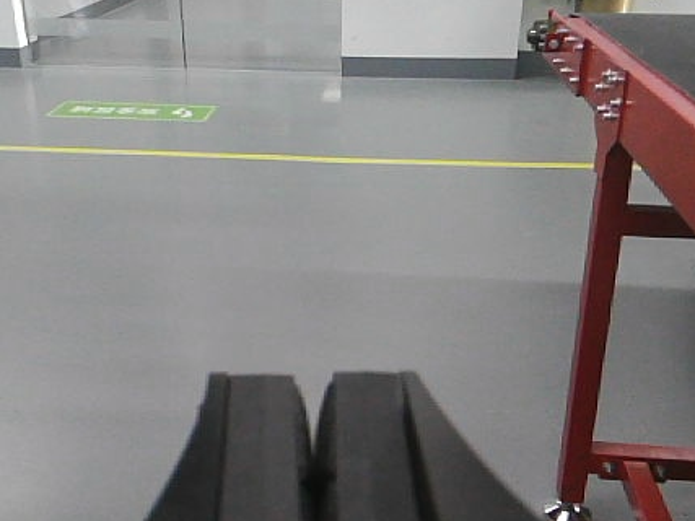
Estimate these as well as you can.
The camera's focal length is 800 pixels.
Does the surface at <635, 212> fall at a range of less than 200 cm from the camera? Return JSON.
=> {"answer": true}
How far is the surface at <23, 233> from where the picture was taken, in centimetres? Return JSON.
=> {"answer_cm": 236}
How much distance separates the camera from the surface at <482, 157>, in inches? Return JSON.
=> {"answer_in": 120}
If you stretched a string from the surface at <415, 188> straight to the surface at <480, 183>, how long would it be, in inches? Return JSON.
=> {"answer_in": 9}
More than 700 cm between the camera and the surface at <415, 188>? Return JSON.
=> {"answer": false}
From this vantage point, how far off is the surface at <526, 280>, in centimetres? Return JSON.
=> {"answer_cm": 216}
